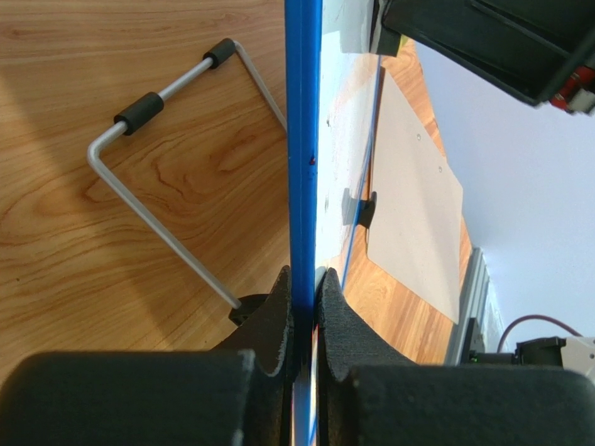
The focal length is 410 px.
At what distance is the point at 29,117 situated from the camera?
163 millimetres

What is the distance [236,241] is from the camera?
0.248 m

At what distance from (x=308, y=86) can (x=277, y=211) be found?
21.4 cm

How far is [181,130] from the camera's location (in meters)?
0.226

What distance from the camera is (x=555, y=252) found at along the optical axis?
75.0cm

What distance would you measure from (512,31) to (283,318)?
0.161 meters

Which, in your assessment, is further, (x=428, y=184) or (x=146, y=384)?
(x=428, y=184)

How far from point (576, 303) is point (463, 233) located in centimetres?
29.2

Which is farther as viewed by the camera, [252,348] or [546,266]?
[546,266]

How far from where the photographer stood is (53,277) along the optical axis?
161 mm

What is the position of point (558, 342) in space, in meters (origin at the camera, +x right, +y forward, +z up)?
(0.333, 0.507, -0.152)

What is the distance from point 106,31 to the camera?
0.648ft

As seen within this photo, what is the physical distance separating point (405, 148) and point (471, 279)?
334 millimetres

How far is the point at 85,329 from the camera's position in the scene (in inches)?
6.57

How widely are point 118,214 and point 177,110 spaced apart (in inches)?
2.80

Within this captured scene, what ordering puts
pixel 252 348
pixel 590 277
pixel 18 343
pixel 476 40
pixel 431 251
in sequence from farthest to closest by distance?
pixel 590 277 → pixel 431 251 → pixel 476 40 → pixel 18 343 → pixel 252 348

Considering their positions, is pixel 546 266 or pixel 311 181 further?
pixel 546 266

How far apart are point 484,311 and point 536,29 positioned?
68.3 centimetres

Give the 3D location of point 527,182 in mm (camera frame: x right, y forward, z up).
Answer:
(405, 704, 71)

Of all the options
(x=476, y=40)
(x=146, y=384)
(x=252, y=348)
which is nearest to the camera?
(x=146, y=384)

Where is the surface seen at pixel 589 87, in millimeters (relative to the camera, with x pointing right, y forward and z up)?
(124, 169, 58)

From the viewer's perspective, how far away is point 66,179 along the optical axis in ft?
0.560

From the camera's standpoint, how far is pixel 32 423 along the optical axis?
0.031 metres
